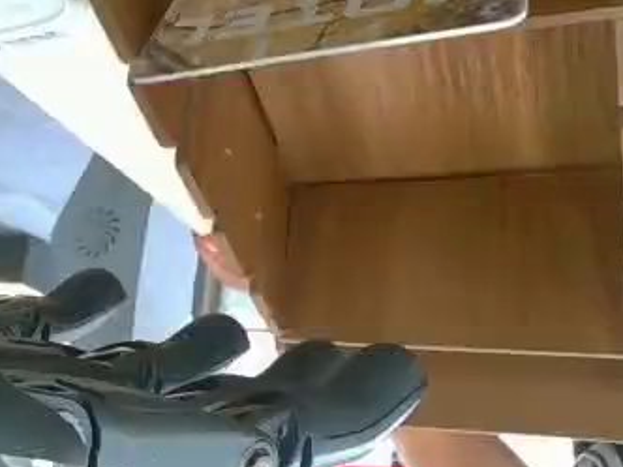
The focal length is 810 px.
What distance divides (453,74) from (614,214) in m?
0.056

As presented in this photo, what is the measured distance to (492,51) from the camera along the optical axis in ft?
0.674

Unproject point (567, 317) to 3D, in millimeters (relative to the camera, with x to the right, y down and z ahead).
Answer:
(64, 21, 218)

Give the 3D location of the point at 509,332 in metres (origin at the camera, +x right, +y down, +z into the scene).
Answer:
(0.050, 0.025, 0.221)

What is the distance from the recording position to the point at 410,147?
0.778ft

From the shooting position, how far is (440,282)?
0.232 m

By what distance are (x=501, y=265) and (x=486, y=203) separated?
1.9 cm

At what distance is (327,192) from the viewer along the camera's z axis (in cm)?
25.3

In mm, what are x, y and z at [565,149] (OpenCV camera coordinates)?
(68, -23, 227)

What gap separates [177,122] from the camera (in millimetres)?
190

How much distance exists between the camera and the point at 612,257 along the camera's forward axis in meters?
0.220

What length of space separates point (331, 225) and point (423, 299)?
36mm

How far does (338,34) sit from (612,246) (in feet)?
0.469

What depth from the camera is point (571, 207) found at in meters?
0.228

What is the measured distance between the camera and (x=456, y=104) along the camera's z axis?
0.222 m

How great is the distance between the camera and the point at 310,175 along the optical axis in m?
0.254
